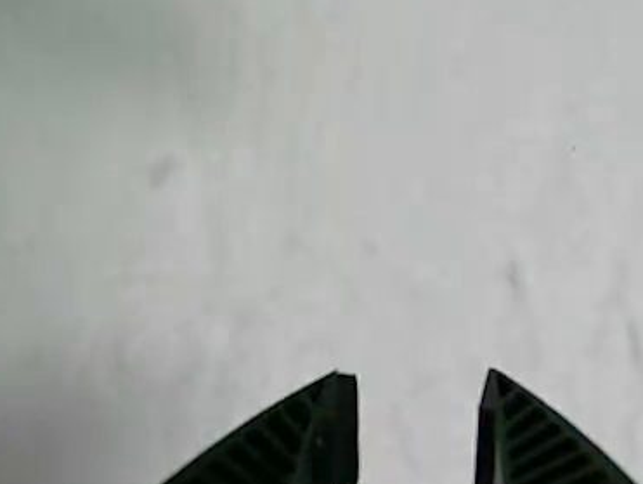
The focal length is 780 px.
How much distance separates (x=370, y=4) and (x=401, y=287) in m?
0.072

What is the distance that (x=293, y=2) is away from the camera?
0.196m

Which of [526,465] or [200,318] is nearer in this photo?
[526,465]

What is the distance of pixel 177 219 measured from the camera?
21.1 cm

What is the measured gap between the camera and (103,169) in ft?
0.690

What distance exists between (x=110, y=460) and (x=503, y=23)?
16.2cm

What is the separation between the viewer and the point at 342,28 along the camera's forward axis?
0.642 feet

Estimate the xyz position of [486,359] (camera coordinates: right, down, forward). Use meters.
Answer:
(0.045, 0.032, 0.211)

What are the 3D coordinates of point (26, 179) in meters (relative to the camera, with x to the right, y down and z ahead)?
(-0.076, -0.016, 0.213)

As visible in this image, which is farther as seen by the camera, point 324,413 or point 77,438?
point 77,438

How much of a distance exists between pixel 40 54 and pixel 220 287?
0.072 metres

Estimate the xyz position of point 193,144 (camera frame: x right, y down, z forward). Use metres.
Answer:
(-0.032, -0.025, 0.206)

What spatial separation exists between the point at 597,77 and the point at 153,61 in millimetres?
110

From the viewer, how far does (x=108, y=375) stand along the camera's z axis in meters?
0.224

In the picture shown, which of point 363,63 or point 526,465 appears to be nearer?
point 526,465

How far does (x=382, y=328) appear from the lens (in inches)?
8.35

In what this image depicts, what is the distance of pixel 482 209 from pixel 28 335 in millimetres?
129

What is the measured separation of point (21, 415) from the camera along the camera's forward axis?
0.229 m

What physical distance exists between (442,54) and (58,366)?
13.4 cm

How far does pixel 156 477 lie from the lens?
0.230 meters

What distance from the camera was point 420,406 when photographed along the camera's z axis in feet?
0.712
